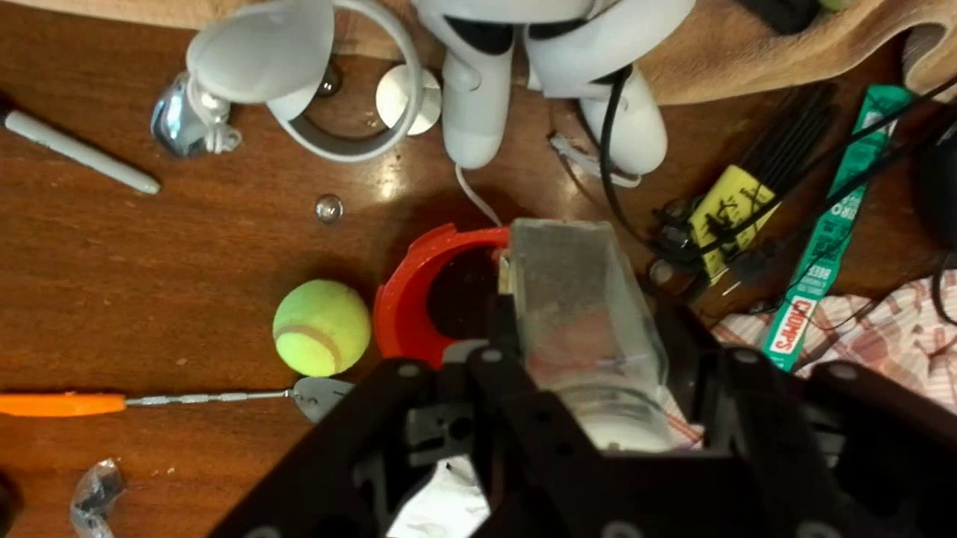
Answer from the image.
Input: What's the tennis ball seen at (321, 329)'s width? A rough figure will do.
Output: 6 cm
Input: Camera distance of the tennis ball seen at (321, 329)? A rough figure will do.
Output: 34 cm
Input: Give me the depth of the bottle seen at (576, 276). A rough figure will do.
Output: 18 cm
